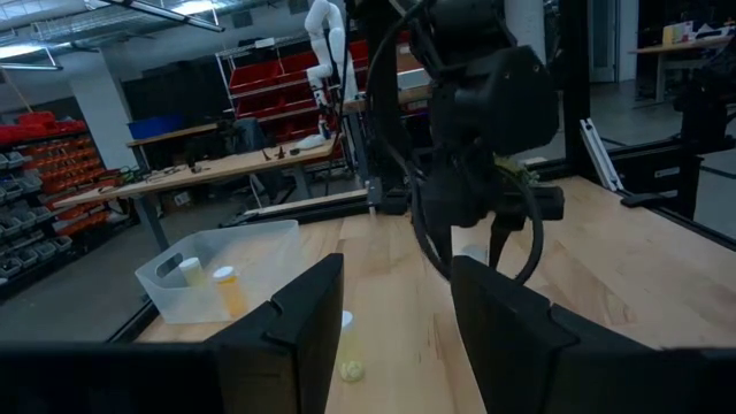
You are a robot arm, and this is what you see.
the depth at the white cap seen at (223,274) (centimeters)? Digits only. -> 46.3
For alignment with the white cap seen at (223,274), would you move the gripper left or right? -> left
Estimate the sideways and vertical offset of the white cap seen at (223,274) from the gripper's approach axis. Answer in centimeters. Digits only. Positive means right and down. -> -19.5, 17.7
